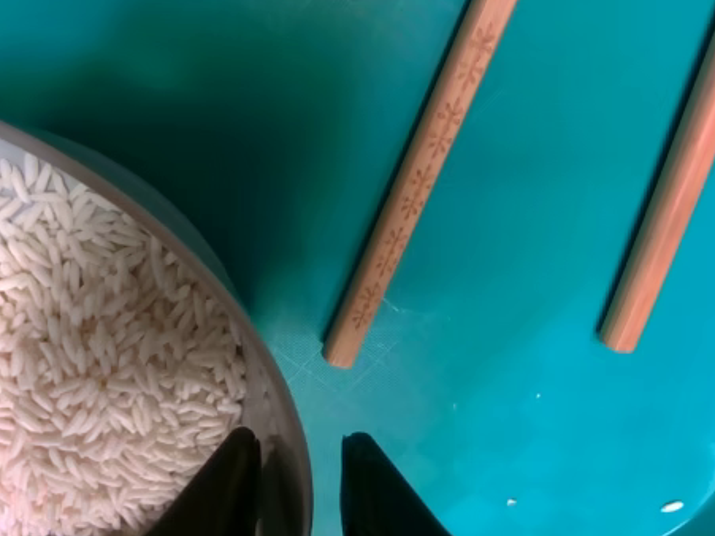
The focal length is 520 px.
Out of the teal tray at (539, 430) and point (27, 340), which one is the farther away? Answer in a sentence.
The teal tray at (539, 430) lies farther out.

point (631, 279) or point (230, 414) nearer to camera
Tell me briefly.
Point (230, 414), by the look of it.

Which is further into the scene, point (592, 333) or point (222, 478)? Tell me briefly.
Probably point (592, 333).

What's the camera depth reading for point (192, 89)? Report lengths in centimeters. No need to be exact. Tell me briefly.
Estimated at 9 centimetres.

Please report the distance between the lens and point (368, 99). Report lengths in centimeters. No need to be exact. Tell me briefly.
About 10 centimetres.

